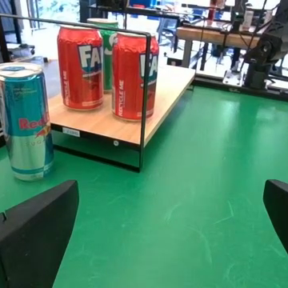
The blue-and-silver can at (26, 120) sits on which side of the fingers, left or right?
Left.
Suppose you drive the end effector forward by 10 in. Would you still come up short of the blue-and-silver can at (26, 120)?
No.
